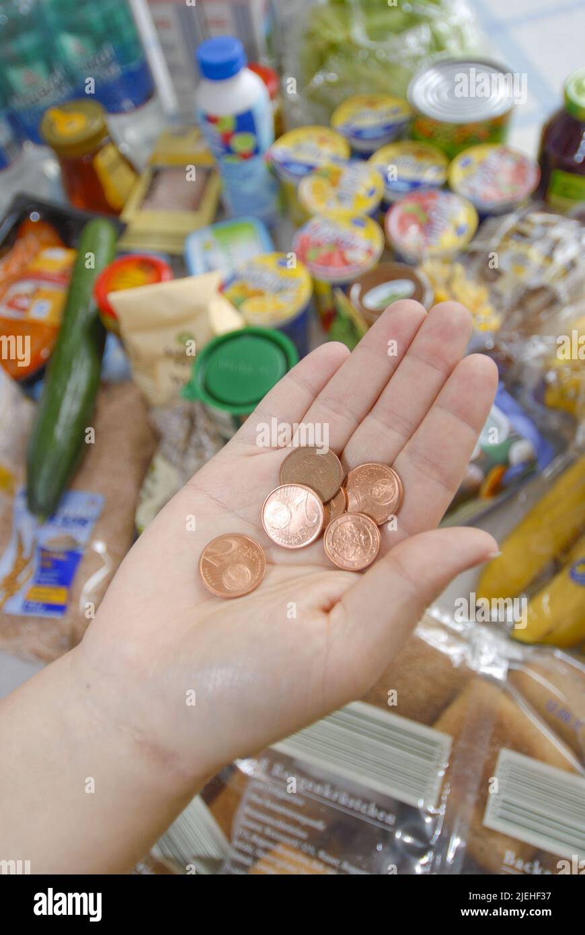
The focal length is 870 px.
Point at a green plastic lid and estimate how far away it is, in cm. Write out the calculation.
Position in the image: (240, 368)
Edge pixels: (184, 397), (292, 342)
Span in the image = sqrt((292 - 184)^2 + (397 - 342)^2) = 121 px
Physical span: about 9.7 cm
Depth = focal length * physical span / span in the image = 870 * 9.7 / 121 = 69.7 cm
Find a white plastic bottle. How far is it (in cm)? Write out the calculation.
Position in the image: (237, 127)
Edge pixels: (218, 38), (257, 217)
Span in the image = sqrt((257 - 218)^2 + (217 - 38)^2) = 183 px
Physical span: about 17.1 cm
Depth = focal length * physical span / span in the image = 870 * 17.1 / 183 = 81.3 cm
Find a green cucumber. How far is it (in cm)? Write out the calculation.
Position in the image: (71, 378)
Edge pixels: (40, 518), (102, 220)
Span in the image = sqrt((102 - 40)^2 + (518 - 220)^2) = 304 px
Physical span: about 26.5 cm
Depth = focal length * physical span / span in the image = 870 * 26.5 / 304 = 75.8 cm
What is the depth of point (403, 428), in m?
0.609
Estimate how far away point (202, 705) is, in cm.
52.4
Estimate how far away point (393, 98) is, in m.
0.858
